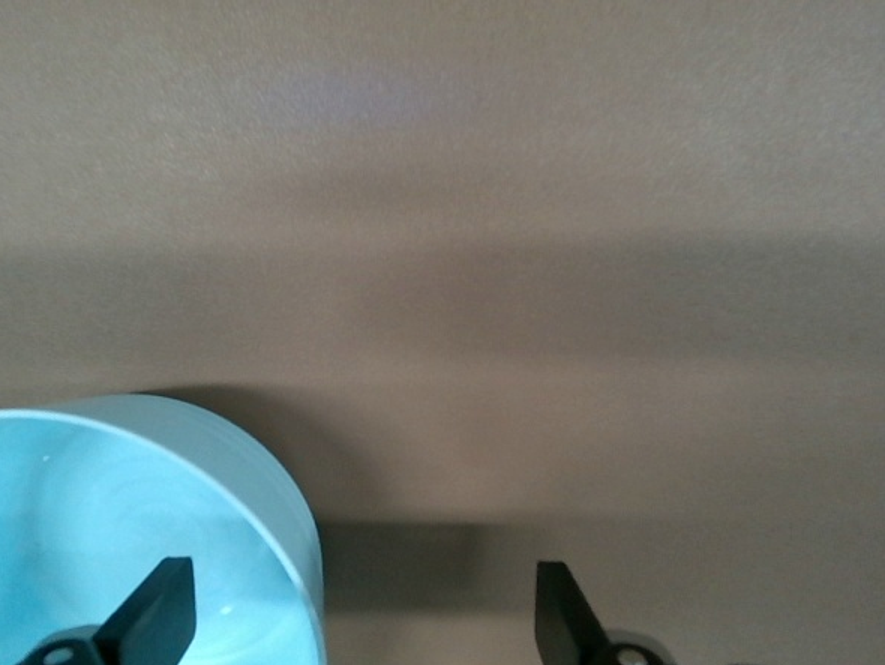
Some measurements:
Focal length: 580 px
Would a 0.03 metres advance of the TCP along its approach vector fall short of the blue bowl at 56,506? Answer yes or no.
no
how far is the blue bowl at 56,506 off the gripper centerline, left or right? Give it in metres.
left by 0.095 metres
